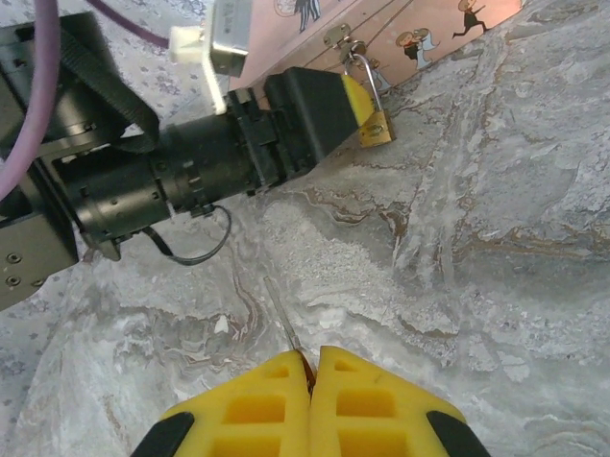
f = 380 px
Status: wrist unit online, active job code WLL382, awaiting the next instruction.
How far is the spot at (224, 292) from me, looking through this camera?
0.382 metres
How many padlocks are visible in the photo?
There is one padlock visible.
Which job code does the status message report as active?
WLL382
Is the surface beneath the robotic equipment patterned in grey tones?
Yes, it is.
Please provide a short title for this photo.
Robot Grippers near a Padlocked Pink Box
